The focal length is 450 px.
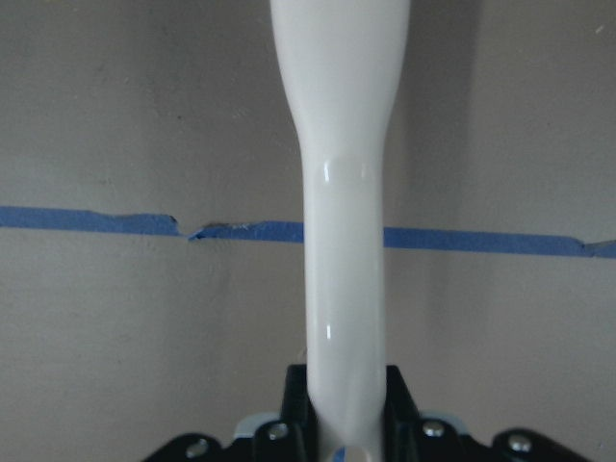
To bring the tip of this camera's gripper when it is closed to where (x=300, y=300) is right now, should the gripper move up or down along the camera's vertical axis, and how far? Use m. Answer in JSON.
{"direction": "up", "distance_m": 0.025}

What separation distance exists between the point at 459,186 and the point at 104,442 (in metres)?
0.225

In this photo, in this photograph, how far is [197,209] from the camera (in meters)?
0.202

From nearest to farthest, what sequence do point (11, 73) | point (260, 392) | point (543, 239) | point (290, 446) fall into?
1. point (290, 446)
2. point (11, 73)
3. point (543, 239)
4. point (260, 392)

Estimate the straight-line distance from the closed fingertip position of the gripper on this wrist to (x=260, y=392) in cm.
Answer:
8.4

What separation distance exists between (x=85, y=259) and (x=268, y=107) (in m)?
0.110

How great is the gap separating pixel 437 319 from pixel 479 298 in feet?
0.074

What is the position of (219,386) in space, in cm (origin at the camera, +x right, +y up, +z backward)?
(-4.6, -7.9, -23.0)

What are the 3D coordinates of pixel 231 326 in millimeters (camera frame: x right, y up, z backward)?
(-38, -46, -220)

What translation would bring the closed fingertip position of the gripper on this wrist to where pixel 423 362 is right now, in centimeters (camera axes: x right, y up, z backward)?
(4.6, -0.8, -6.7)

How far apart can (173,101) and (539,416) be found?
9.58 inches

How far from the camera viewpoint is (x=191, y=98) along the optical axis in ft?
0.614

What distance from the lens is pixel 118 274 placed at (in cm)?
21.0

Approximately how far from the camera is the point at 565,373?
232mm

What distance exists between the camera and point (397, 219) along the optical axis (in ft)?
0.672

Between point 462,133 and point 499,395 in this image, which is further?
point 499,395

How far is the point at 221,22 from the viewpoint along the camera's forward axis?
0.179 m

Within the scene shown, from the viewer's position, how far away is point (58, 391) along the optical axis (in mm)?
228

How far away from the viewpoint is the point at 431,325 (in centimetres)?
22.1

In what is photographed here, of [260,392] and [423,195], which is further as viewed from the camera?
[260,392]

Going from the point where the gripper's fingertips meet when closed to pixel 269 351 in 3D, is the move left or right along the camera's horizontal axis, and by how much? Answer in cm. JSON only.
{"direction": "left", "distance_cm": 3.2}

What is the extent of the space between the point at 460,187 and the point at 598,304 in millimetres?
96

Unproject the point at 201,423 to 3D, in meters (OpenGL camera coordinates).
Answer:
(-0.057, -0.101, -0.236)

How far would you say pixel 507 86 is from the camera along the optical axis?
0.618ft

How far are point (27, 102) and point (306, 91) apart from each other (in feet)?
0.422

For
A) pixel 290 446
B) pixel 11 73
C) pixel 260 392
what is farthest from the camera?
pixel 260 392

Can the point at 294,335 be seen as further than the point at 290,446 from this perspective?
Yes
